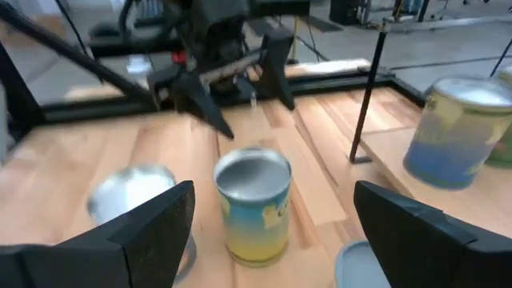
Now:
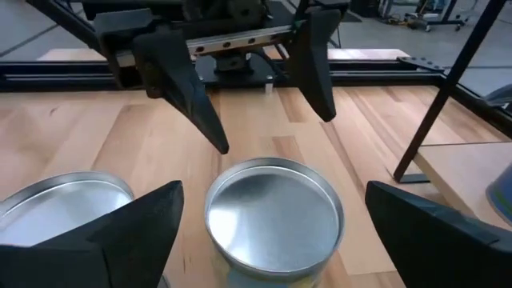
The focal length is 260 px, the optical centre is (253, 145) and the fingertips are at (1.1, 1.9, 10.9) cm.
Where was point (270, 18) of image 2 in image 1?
[247, 51]
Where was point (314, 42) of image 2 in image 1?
[274, 63]
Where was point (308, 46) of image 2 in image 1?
[271, 67]
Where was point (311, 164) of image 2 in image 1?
[289, 157]
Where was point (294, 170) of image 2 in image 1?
[267, 153]
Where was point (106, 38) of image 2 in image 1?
[155, 85]
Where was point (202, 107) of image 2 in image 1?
[215, 116]
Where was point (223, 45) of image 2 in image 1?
[219, 75]
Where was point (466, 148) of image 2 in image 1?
[397, 133]
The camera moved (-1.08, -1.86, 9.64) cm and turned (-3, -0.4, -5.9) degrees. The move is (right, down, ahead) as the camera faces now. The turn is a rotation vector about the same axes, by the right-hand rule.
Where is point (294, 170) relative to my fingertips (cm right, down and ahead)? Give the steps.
In image 1: (267, 153)
Lens distortion: small
Corrected for the turn = (267, 153) rotated by (3, 0.4, 5.9) degrees = (269, 141)
Disparity in y = 141 - 170 = -29 px
Pixels from centre = 141 - 145 = -4 px
Depth = (focal length * move down - pixels from centre * move ahead) / disparity = (260 * (-1.86) - (-4) * 9.64) / (-29) = (-483.6 - (-38.56)) / (-29) = -445.04 / (-29) = 15.3 cm
Right of the camera = (x - centre x) * depth / focal length = (294 - 253) * 15.3 / 260 = 2.4 cm
Down from the camera = (y - centre y) * depth / focal length = (170 - 145) * 15.3 / 260 = 1.5 cm
From the fingertips = (right, down, depth) - fingertips = (2.4, 1.5, 15.3) - (1.1, 1.9, 10.9) = (1.3, -0.4, 4.4) cm
Would the fingertips close on that exact spot? no
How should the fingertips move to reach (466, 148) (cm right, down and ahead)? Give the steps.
In image 1: (397, 133)
Lens distortion: small
Corrected for the turn = (397, 133) rotated by (3, 0.4, 5.9) degrees = (401, 134)
Disparity in x = 401 - 466 = -65 px
Pixels from centre = 401 - 253 = 148 px
Depth = (focal length * move right - pixels from centre * move ahead) / disparity = (260 * (-1.08) - 148 * 9.64) / (-65) = (-280.8 - 1426.72) / (-65) = -1707.52 / (-65) = 26.3 cm
Right of the camera: about 21.8 cm
Down from the camera: about 0.3 cm
From the fingertips = (right, down, depth) - fingertips = (21.8, 0.3, 26.3) - (1.1, 1.9, 10.9) = (20.7, -1.6, 15.4) cm
Would the fingertips close on that exact spot? no
